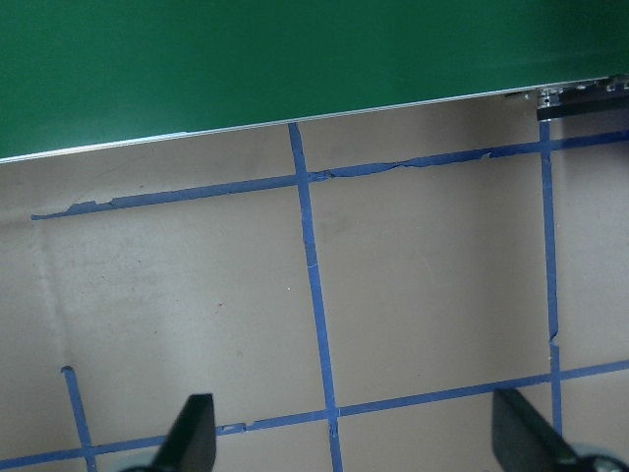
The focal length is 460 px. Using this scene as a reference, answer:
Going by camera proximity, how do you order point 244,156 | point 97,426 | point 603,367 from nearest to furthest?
point 244,156
point 97,426
point 603,367

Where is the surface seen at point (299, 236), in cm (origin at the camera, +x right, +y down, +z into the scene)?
(-1.7, 0.0, 43.7)

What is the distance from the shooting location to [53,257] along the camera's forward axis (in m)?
0.423

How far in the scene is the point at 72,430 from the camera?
1.475 feet

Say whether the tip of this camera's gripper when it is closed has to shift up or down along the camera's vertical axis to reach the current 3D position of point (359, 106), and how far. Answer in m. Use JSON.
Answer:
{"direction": "up", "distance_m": 0.156}

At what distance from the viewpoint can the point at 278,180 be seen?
1.403ft

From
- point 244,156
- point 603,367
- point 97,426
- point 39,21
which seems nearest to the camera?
point 39,21

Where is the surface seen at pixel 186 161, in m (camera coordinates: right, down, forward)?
(-0.119, -0.068, 0.419)

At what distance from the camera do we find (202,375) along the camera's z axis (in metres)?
0.451

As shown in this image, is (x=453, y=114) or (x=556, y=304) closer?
(x=453, y=114)

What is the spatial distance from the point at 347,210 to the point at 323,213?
0.023m

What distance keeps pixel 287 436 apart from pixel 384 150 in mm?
302

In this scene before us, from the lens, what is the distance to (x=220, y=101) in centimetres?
34.2

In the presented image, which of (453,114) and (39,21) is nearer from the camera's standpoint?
(39,21)

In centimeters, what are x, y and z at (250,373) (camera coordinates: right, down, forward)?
(-6.6, 13.6, 45.4)

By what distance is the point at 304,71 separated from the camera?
34.3cm

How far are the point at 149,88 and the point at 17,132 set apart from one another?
0.103 metres

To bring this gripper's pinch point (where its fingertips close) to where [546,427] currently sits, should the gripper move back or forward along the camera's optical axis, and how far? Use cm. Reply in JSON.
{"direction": "back", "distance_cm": 4.1}

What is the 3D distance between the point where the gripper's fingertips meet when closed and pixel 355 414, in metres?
0.335

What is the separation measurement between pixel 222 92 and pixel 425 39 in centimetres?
15.8

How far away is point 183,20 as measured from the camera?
0.333m

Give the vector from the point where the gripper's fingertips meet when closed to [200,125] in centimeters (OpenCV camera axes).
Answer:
(-9.8, -14.1, 18.2)

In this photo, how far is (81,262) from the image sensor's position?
0.426m

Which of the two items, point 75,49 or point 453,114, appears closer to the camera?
point 75,49

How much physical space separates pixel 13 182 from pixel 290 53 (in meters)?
0.278

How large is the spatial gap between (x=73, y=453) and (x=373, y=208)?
0.385 m

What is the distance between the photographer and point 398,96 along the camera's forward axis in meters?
0.350
